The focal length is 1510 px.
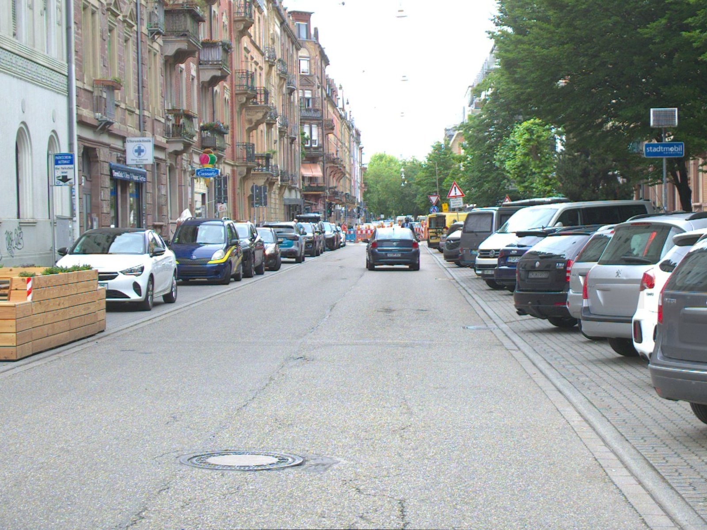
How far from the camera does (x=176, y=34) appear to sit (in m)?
52.6

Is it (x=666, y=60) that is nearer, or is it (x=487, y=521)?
(x=487, y=521)

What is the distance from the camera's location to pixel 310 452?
32.9ft

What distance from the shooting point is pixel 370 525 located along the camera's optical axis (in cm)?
782

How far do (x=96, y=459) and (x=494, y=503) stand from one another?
2707 mm

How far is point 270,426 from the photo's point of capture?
11.3 m

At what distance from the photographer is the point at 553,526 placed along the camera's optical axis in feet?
26.1

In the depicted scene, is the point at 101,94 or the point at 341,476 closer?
the point at 341,476

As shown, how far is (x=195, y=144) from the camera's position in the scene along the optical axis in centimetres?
5305

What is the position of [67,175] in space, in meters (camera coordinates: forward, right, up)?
(34.53, -6.53, 2.04)

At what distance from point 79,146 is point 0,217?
7003mm

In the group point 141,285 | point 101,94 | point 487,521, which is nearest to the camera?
point 487,521

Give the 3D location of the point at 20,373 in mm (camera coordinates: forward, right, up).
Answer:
(15367, -3390, -1099)

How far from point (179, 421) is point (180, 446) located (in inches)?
56.0

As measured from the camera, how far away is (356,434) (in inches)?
433

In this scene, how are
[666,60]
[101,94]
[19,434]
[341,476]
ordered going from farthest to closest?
[101,94] > [666,60] > [19,434] > [341,476]

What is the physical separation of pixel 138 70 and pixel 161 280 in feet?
68.0

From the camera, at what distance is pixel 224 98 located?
65428mm

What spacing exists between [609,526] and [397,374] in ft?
24.8

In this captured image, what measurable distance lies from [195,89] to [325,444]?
48.3m

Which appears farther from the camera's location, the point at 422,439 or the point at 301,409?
the point at 301,409

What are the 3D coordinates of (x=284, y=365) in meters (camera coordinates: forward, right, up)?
(16.46, -0.75, -1.09)

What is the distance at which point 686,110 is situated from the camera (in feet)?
118
